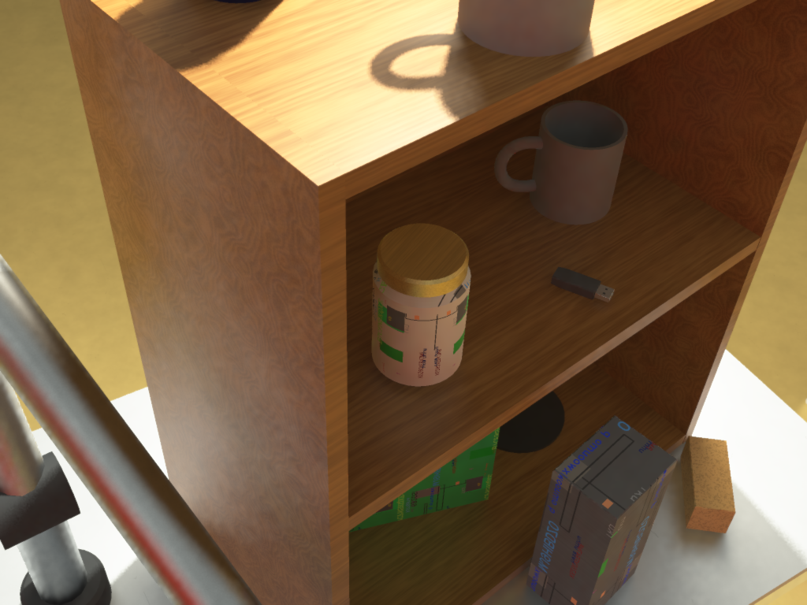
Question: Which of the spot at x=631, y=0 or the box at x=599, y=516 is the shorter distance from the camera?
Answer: The spot at x=631, y=0

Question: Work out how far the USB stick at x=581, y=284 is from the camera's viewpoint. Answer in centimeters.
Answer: About 75.6 cm

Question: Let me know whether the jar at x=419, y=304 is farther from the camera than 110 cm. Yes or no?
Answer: No

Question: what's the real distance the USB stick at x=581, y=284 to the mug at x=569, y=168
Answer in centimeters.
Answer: About 9.7 cm

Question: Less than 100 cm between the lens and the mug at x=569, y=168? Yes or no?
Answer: Yes

